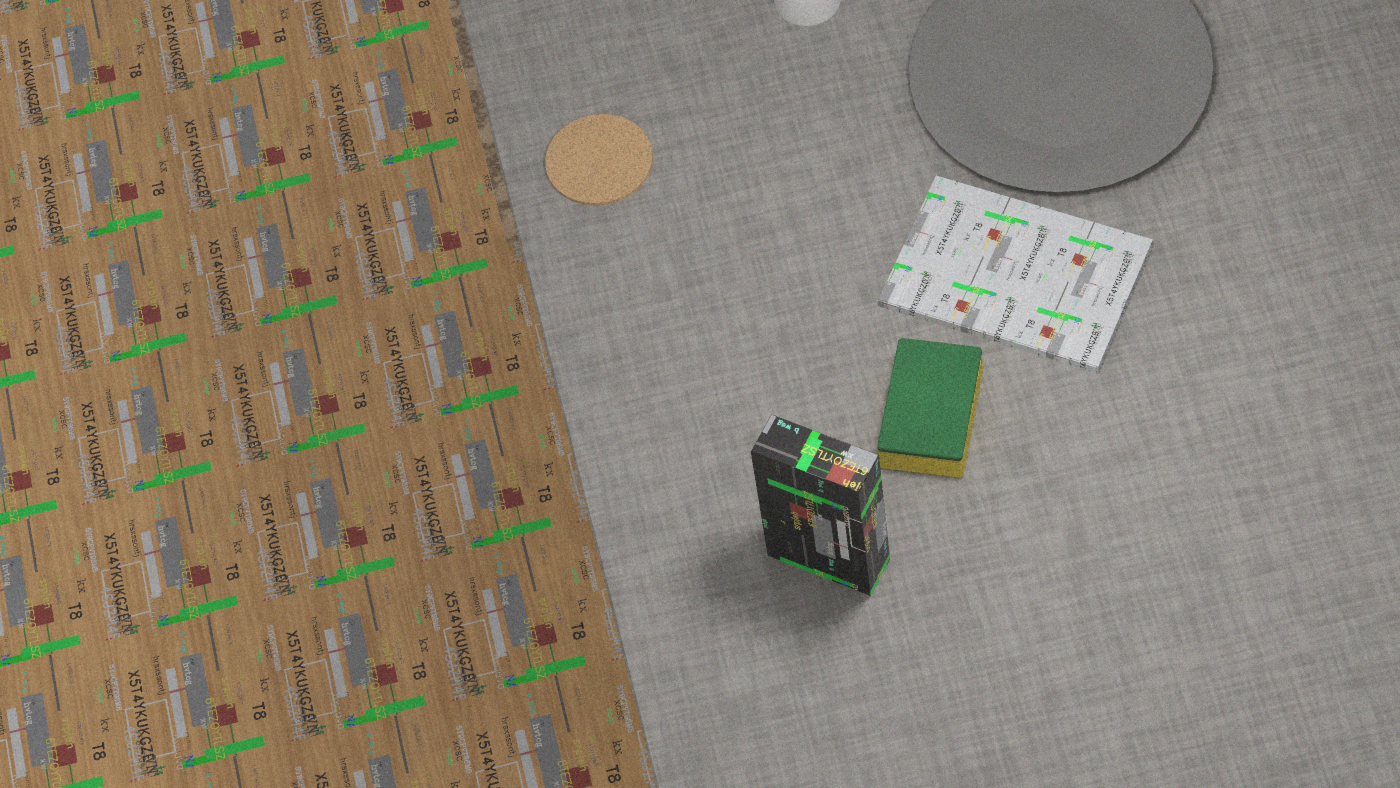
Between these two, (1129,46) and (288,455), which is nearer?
(1129,46)

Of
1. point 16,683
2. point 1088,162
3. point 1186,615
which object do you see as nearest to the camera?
point 1186,615

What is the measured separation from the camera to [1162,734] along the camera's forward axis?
10.183ft

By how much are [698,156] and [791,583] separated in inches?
17.19

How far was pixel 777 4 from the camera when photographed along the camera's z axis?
137.59 inches

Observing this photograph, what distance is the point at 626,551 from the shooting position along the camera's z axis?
3.235 metres

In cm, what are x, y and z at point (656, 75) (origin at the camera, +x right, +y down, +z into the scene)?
(-3.9, -28.4, 348.3)

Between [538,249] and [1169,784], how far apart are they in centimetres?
74.2

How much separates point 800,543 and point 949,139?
43.3 cm

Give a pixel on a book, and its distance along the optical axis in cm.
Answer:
(1016, 273), 332.8 cm

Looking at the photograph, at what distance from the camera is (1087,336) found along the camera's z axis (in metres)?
3.289

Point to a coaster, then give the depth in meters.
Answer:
[599, 159], 3.437 meters

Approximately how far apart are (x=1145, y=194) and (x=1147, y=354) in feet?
0.531

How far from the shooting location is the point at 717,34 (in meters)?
3.500

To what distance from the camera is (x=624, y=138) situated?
135.67 inches

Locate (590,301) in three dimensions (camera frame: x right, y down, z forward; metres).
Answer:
(-0.094, -0.080, 3.366)

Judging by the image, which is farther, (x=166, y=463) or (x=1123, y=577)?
(x=166, y=463)

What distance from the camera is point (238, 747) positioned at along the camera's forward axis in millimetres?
4025

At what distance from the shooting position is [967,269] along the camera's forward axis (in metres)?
3.335
